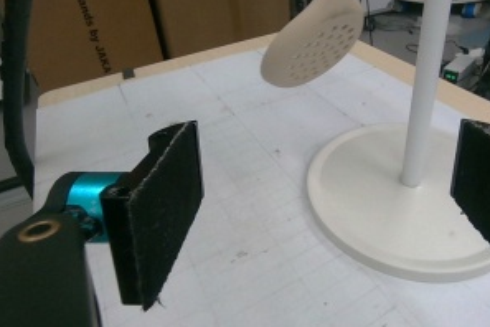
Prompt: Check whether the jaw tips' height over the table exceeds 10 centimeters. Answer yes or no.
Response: yes

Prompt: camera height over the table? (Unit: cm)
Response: The camera is at 26.3 centimeters.

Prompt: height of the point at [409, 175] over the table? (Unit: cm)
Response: It's 2.6 centimeters up.

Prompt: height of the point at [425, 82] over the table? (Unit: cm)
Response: Its height is 12.7 centimeters.

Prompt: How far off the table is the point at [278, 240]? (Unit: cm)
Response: Its height is 0.0 centimeters.

